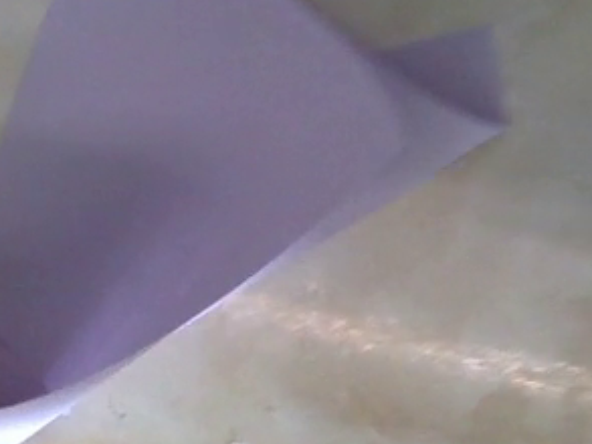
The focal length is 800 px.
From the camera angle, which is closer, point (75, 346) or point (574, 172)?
point (574, 172)

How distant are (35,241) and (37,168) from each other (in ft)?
0.054

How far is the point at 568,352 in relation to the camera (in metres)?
0.135

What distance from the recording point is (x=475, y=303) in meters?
0.138

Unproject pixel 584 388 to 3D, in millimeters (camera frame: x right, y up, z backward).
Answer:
(49, -28, -136)

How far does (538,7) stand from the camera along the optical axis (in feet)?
0.398

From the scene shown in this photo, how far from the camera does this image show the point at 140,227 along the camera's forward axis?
15.7cm

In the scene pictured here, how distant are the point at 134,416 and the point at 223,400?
0.024 m

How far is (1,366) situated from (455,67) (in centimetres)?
12.2

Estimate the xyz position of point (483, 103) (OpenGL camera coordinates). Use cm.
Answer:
(2.9, 1.8, -12.8)

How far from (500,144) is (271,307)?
2.05 inches

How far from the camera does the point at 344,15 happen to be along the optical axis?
0.430 ft

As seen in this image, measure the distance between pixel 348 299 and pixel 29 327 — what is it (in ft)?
0.249

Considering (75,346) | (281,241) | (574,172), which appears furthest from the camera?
(75,346)

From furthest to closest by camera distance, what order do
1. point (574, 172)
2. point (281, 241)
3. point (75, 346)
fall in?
point (75, 346) → point (281, 241) → point (574, 172)

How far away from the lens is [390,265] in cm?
14.1

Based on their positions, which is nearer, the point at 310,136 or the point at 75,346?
the point at 310,136

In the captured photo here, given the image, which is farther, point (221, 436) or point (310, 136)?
point (221, 436)

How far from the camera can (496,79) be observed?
0.415 ft

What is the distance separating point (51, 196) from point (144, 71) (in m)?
0.036

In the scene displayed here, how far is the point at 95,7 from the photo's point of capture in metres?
0.145

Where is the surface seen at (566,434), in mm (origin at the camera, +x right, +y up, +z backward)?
(47, -37, -140)

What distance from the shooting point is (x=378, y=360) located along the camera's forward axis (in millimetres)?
148
